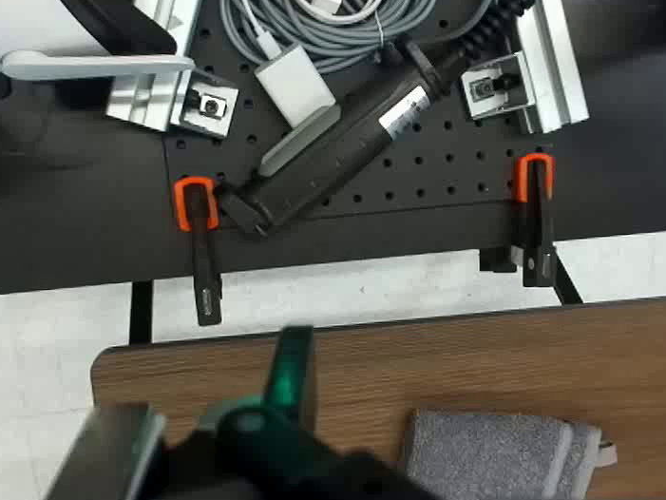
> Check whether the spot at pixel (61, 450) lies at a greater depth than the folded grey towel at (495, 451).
Yes.
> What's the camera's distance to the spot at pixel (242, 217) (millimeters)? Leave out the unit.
498
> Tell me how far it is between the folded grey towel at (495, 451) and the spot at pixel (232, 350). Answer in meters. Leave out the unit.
0.247
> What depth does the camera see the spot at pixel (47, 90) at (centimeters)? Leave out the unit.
51.8
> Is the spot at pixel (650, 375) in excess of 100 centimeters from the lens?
No.
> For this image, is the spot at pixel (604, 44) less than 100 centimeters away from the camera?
Yes.
